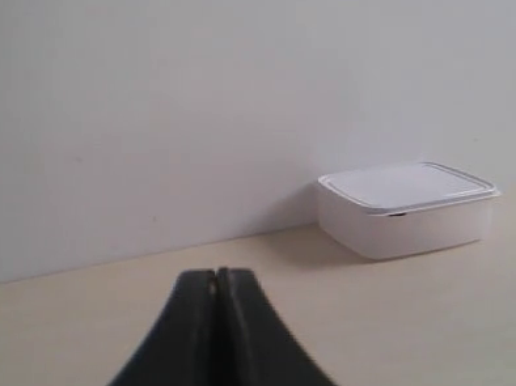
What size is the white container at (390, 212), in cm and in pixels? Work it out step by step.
True size ≈ 19.6 cm
Opposite edges: (318, 220), (493, 200)
Size in pixels = √((493 - 318)² + (220 - 200)²) = 176 px
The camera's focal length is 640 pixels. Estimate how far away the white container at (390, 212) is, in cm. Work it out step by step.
Distance from the camera = focal length × true size / size in pixels = 640 × 19.6 / 176 = 71.3 cm
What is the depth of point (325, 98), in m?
0.77
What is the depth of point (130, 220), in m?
0.72
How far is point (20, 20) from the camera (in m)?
0.62
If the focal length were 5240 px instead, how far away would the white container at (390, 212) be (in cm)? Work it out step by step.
Distance from the camera = focal length × true size / size in pixels = 5240 × 19.6 / 176 = 583.5 cm
